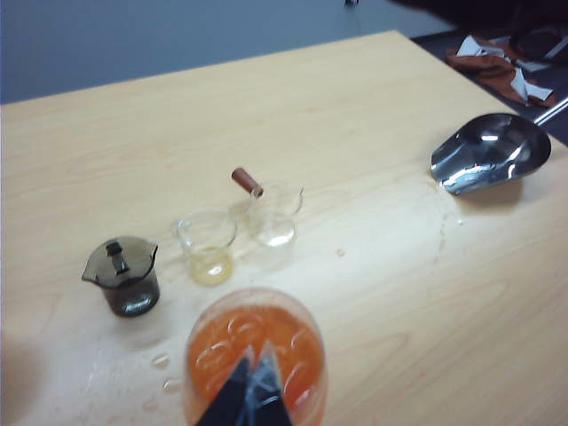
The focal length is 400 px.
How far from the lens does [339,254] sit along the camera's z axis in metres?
0.478

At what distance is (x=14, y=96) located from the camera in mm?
1630

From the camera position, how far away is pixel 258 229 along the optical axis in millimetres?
492

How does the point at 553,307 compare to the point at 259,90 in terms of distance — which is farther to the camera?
the point at 259,90

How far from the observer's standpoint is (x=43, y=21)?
1.502 meters

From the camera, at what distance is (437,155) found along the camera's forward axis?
23.02 inches

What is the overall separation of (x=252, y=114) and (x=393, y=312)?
0.390 meters

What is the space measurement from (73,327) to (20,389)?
65 millimetres

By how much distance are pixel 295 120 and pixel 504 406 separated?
473 millimetres

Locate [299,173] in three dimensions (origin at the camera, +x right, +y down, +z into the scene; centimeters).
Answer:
(1.1, -5.8, 56.8)

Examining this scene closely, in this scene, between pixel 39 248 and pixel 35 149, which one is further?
pixel 35 149

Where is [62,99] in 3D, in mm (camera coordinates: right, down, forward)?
(-360, -180, 637)

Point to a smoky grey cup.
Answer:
(124, 280)

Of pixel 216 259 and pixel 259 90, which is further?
pixel 259 90

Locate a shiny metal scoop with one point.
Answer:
(488, 155)

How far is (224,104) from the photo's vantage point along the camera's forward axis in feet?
2.186

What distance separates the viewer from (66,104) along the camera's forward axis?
24.81 inches

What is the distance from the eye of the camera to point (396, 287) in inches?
17.82

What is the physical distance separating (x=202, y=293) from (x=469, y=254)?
1.050 ft
